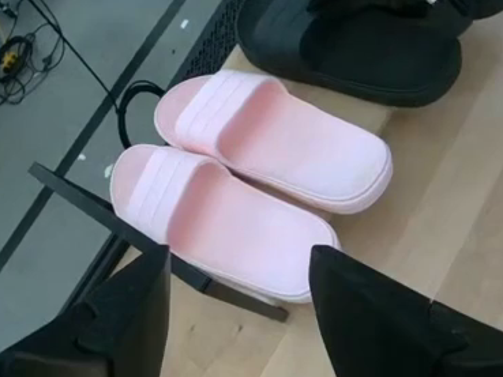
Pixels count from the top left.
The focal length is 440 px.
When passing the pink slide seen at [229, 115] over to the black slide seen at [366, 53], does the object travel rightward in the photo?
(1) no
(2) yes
(2) yes
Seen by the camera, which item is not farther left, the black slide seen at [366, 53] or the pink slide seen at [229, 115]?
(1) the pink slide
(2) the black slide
(2) the black slide
